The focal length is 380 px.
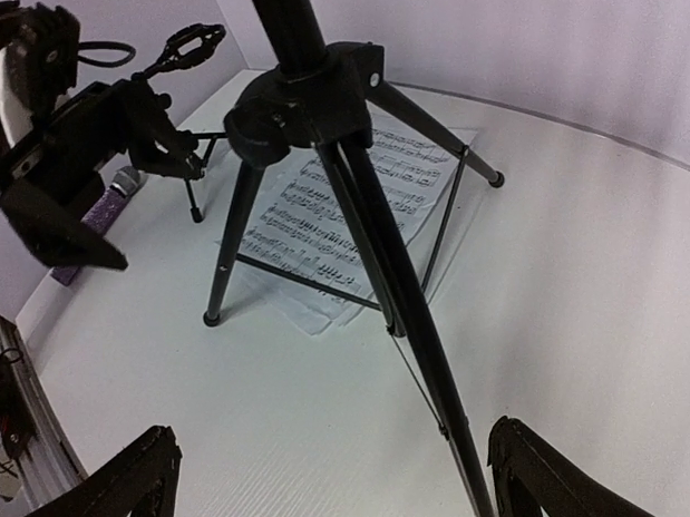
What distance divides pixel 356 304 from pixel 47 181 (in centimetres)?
28.9

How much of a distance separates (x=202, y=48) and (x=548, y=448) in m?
0.506

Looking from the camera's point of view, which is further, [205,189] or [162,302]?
[205,189]

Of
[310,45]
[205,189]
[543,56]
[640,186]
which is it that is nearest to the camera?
[310,45]

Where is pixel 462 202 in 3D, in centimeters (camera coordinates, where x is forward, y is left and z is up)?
(41.3, -13.1, 6.3)

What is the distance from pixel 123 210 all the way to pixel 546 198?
25.34 inches

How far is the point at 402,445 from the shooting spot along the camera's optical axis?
11.56 inches

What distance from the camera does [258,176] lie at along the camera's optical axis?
7.45 inches

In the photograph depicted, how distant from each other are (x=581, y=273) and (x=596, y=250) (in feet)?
0.117

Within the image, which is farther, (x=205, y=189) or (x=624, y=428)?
(x=205, y=189)

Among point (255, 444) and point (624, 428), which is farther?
point (255, 444)

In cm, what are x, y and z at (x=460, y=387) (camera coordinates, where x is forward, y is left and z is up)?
(30.8, -10.0, -11.1)

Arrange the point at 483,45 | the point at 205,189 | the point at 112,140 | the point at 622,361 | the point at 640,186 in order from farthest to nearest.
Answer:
the point at 205,189 > the point at 483,45 > the point at 640,186 > the point at 622,361 > the point at 112,140

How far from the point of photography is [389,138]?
0.500 m

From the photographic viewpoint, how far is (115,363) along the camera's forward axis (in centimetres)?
41.3

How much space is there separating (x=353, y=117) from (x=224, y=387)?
12.71 inches

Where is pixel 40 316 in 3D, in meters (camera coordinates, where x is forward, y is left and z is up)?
(0.505, 0.517, -0.101)

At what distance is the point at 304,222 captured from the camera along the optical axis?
0.454m

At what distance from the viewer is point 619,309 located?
0.299 m

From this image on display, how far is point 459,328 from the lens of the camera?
337 millimetres

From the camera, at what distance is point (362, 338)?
35.7 centimetres

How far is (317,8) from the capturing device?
0.544 meters

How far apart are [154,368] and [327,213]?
10.88 inches
